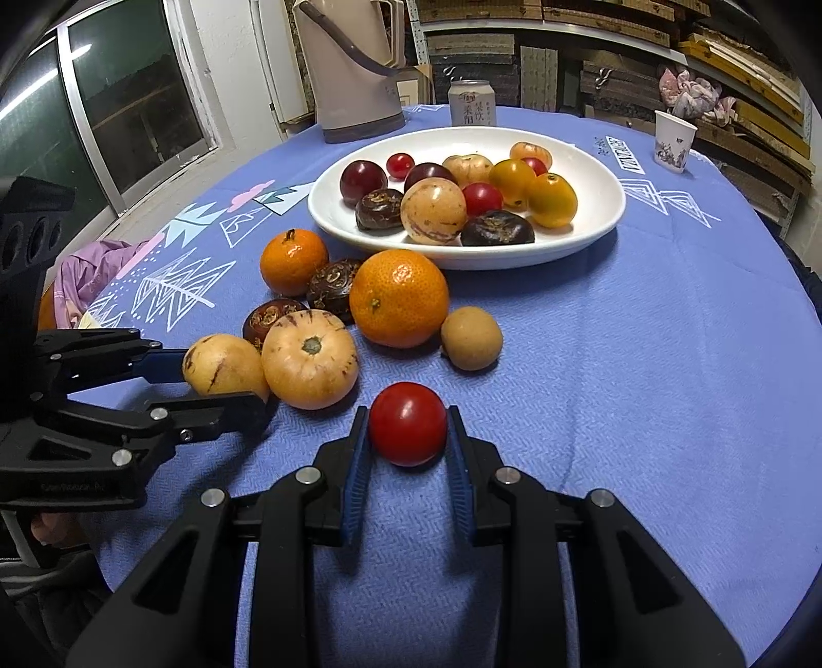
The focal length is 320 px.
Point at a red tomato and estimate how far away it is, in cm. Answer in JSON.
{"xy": [406, 418], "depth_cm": 10.2}
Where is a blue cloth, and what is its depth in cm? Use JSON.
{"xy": [657, 372], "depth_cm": 12.4}
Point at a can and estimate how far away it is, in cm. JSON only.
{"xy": [472, 100], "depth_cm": 32.3}
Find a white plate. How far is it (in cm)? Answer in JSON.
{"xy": [600, 193], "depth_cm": 20.0}
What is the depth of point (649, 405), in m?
0.12
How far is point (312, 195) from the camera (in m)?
0.22
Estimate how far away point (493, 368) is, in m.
0.14
